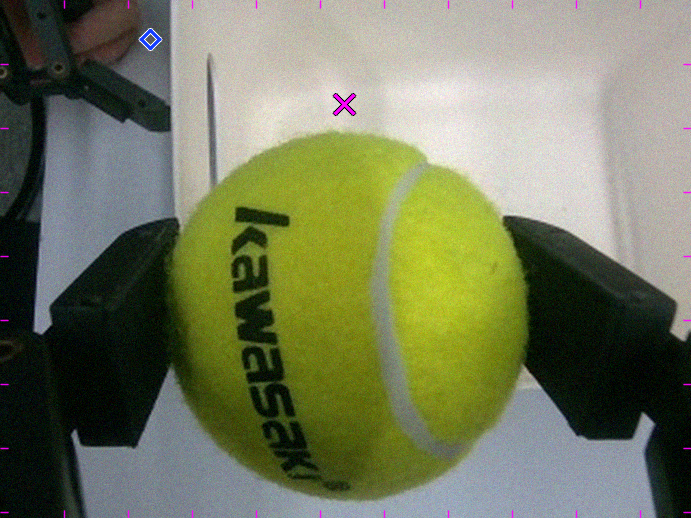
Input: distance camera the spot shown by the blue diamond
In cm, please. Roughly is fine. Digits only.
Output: 30
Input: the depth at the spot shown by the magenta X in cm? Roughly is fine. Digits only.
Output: 29
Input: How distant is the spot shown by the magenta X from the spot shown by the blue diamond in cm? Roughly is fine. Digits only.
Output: 14
